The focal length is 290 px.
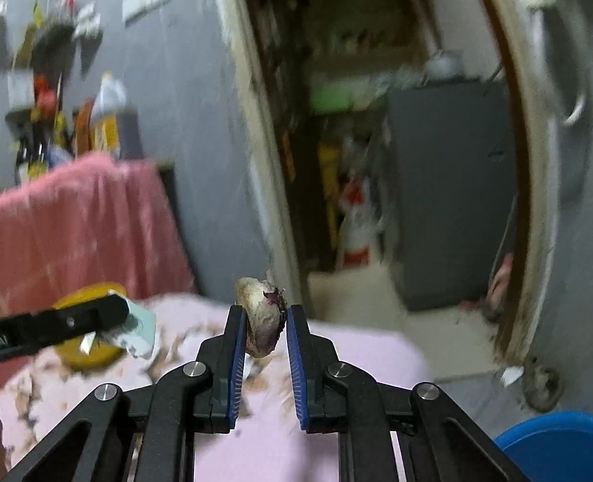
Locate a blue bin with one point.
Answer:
(568, 463)

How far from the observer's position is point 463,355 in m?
0.810

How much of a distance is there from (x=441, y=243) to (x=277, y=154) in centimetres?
68.4

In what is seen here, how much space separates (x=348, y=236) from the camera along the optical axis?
5.149 feet

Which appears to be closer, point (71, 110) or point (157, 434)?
point (157, 434)

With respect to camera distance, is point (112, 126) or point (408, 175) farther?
point (408, 175)

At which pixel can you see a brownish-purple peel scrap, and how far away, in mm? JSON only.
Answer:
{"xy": [263, 316], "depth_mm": 110}

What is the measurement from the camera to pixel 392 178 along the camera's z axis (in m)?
1.054

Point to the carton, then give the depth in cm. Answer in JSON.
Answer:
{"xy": [140, 330], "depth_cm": 15.3}

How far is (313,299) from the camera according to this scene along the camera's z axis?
137.1 cm

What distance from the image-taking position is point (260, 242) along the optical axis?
0.708 meters

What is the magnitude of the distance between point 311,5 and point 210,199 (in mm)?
1698

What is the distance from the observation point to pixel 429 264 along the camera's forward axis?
1.015 m

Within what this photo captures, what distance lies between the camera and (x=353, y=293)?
4.431 ft

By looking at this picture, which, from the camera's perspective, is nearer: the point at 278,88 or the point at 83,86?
the point at 83,86

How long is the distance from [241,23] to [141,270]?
0.616 metres

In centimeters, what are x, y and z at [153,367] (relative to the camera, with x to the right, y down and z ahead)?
(-15.3, 14.1, 27.1)

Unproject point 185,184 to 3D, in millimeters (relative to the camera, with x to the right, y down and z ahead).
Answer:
(-278, -143, 686)

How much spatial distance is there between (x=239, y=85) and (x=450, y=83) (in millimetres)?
714

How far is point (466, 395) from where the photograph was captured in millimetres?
662
